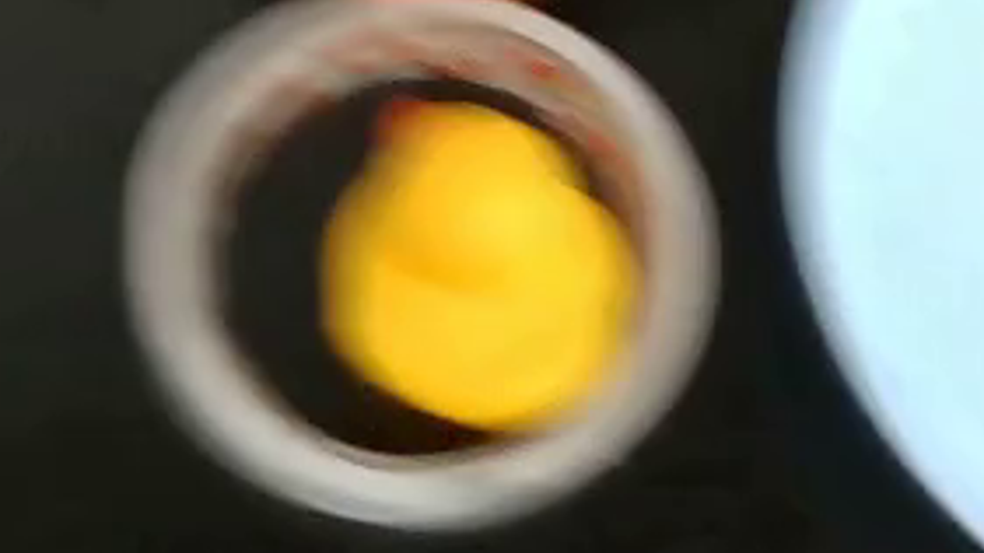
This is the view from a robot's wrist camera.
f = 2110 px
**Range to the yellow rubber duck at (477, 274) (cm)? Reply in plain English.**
About 36.4 centimetres from the camera.

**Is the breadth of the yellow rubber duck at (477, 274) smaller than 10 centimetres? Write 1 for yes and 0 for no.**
1

